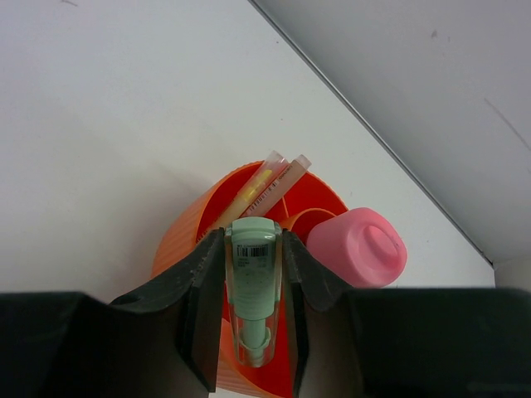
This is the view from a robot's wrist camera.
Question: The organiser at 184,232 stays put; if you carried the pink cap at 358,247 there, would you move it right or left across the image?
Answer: Left

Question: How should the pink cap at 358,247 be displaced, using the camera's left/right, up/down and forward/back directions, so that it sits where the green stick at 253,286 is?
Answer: Left 2.0 in, down 0.6 in and back 0.4 in

